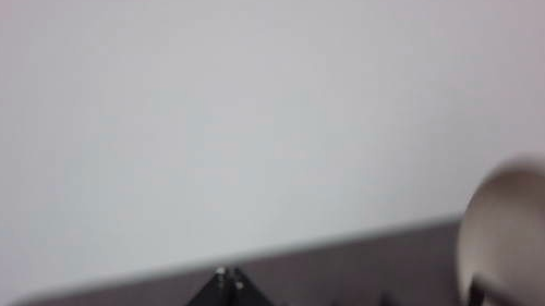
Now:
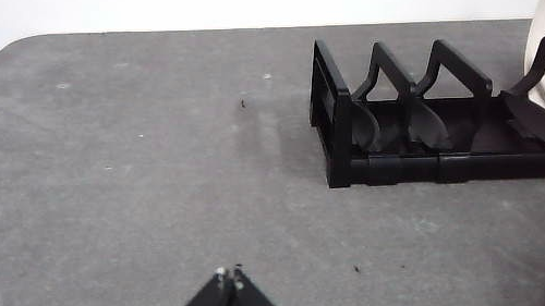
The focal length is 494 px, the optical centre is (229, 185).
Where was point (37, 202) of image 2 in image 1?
out of view
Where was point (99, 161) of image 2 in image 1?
out of view
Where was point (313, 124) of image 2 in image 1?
out of view
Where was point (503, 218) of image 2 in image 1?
out of view
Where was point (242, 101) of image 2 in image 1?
out of view
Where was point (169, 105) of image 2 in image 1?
out of view
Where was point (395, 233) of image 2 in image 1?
out of view
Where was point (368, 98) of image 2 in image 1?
out of view
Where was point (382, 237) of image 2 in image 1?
out of view
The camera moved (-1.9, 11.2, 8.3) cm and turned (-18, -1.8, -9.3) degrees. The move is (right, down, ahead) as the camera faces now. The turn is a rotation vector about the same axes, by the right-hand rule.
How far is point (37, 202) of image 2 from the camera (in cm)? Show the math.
Match in image 1: out of view, so can't triangulate
Depth ≈ 38.3 cm
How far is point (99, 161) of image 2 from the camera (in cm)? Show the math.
Match in image 1: out of view, so can't triangulate
Depth ≈ 43.1 cm
